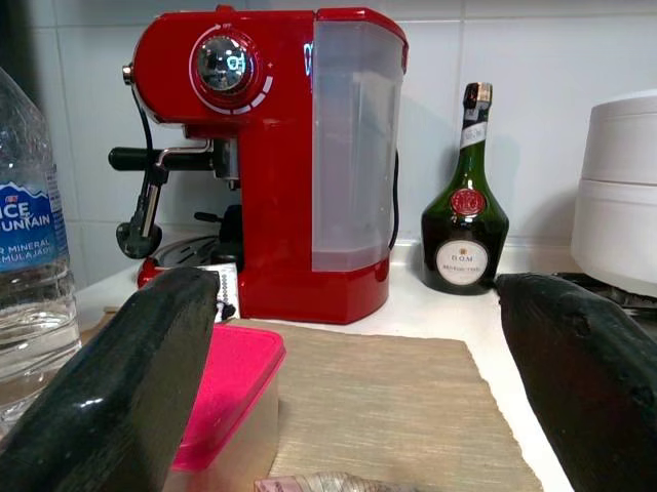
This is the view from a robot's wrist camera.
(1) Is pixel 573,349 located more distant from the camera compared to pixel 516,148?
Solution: No.
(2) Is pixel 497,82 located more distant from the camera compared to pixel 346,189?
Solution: Yes.
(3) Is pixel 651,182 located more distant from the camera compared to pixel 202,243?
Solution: No.
